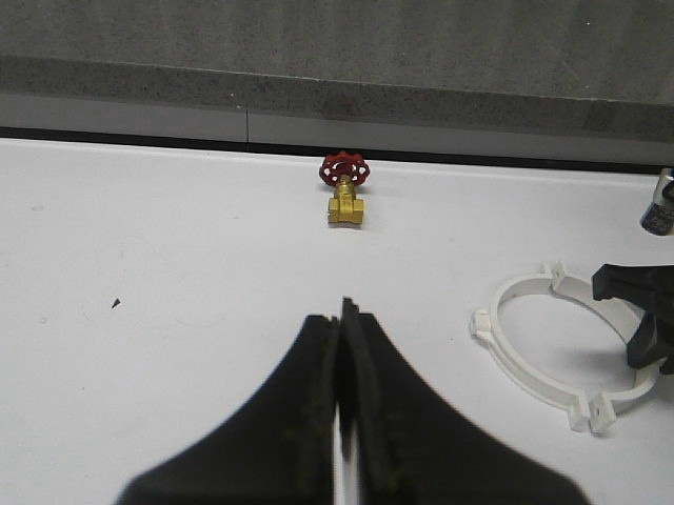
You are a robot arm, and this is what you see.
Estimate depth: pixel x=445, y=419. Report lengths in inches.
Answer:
Looks like 3.0 in.
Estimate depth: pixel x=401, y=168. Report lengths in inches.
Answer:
Looks like 23.4 in.
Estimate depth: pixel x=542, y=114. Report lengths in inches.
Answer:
Looks like 22.1 in.
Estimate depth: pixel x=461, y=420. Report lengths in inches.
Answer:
Looks like 3.0 in.
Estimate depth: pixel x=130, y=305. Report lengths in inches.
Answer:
Looks like 16.3 in.
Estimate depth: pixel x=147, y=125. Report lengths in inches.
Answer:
Looks like 22.6 in.
